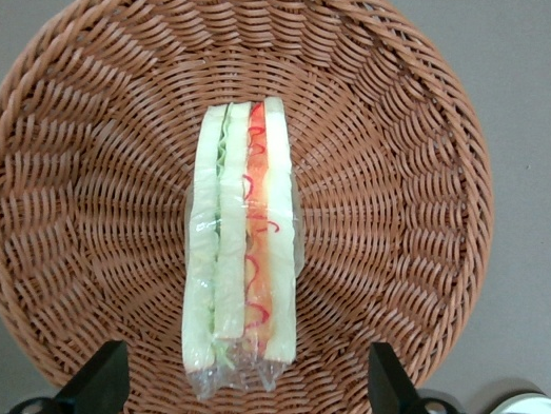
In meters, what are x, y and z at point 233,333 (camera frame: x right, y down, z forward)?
(-0.017, 0.051, 0.162)

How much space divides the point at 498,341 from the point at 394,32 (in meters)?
0.238

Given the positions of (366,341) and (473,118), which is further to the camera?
(366,341)

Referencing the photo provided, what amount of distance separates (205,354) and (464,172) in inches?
6.49

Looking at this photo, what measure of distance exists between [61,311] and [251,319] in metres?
0.156

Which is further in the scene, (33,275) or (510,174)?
(510,174)

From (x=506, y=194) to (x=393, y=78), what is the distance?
0.128m

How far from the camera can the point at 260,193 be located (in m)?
0.194

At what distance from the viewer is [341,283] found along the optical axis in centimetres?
27.8

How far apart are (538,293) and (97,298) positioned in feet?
1.043

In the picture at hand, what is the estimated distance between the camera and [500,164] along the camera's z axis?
0.924 ft

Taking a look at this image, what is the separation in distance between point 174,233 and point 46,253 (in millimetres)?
79

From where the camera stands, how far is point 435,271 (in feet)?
0.812

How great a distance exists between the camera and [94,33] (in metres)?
0.219

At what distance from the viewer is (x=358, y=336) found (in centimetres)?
27.7

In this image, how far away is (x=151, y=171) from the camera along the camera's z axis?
0.265m

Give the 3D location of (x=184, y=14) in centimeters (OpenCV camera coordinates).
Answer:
(-5.0, -10.7, 22.9)

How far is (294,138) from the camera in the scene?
10.22 inches

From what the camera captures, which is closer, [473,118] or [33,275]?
[473,118]

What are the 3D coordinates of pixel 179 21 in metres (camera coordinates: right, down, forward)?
(-0.054, -0.104, 0.232)

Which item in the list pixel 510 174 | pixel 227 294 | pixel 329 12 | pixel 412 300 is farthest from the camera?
pixel 510 174

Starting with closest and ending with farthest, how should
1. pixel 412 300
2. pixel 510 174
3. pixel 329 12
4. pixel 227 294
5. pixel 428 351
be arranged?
pixel 227 294
pixel 329 12
pixel 428 351
pixel 412 300
pixel 510 174

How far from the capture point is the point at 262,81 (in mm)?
258
